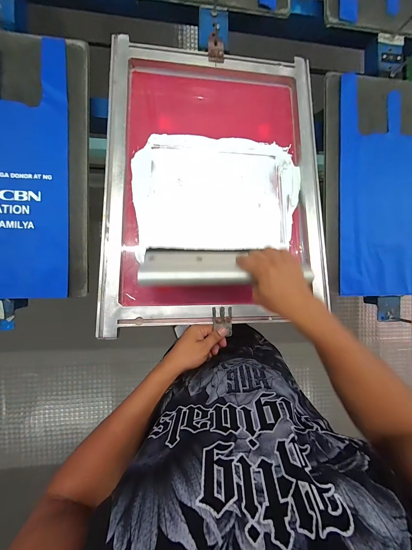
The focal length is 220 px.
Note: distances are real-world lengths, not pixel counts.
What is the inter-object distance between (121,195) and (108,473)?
1.541 feet

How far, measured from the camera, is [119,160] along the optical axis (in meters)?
0.47

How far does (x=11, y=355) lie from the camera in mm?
1265

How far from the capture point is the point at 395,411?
301 mm

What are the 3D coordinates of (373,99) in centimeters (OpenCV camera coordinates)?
(44.9, -46.9, 59.3)

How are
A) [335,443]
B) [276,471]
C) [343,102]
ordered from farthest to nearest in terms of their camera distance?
1. [343,102]
2. [335,443]
3. [276,471]

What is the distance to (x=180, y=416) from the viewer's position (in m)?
0.29

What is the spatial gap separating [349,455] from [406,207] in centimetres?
67.1

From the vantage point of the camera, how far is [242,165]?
0.53m

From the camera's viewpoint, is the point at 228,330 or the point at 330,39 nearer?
the point at 228,330

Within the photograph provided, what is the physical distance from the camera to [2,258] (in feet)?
1.65

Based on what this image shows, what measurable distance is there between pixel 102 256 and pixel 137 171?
20.8cm

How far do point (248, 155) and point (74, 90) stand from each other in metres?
0.43

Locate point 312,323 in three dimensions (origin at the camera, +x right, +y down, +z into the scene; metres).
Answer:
(0.155, 0.071, 0.323)

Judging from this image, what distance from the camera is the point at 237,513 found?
172 mm

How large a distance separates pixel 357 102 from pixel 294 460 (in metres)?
0.82

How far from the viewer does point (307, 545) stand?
0.15 metres

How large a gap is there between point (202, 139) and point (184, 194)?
0.477 feet

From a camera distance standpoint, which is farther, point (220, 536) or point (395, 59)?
point (395, 59)

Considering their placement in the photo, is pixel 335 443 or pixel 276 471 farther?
pixel 335 443

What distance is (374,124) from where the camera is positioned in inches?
23.86

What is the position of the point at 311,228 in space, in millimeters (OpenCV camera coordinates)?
(237, -104, 498)

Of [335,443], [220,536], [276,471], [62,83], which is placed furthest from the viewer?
[62,83]
